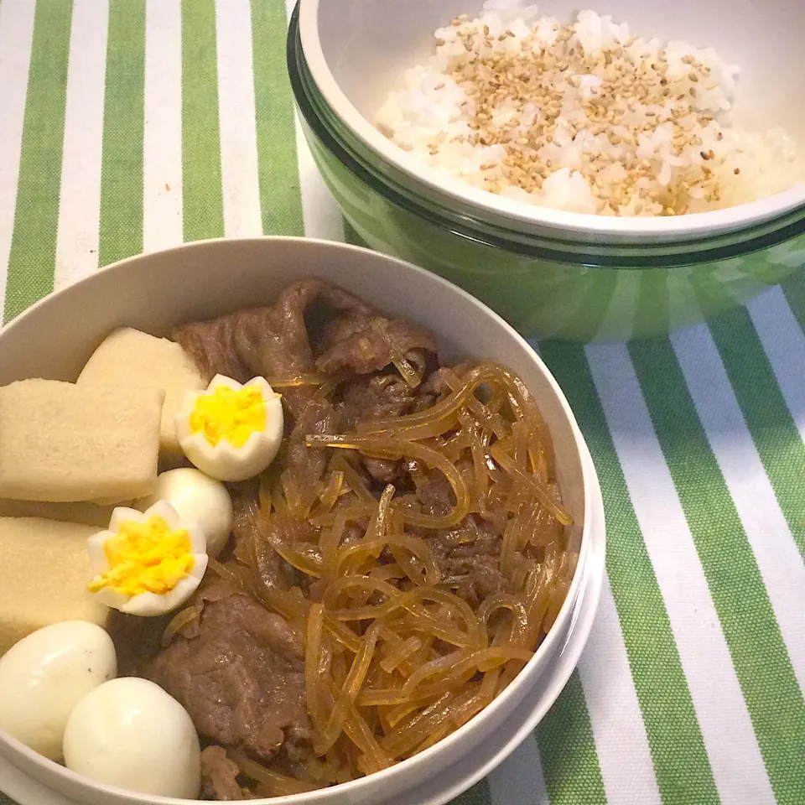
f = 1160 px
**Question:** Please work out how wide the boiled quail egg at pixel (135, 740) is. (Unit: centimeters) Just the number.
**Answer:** 2.5

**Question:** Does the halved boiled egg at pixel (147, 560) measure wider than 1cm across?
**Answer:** Yes

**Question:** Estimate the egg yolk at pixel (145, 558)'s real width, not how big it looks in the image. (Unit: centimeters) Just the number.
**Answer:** 1.5

